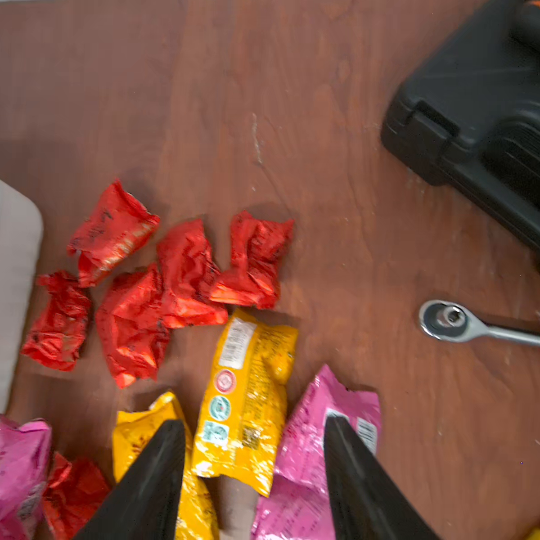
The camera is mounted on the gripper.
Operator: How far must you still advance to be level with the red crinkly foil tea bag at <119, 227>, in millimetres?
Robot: 182 millimetres
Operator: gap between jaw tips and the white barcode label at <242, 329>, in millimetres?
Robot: 139 millimetres
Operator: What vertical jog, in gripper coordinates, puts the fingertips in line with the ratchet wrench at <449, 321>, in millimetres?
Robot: 44 millimetres down
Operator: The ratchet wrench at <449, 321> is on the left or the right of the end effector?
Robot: right
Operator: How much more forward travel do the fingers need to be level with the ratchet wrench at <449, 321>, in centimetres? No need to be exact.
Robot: 12 centimetres
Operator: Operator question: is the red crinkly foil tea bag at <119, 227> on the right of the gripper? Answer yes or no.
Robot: no
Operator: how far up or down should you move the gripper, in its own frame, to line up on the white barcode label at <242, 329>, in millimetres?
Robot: 57 millimetres down
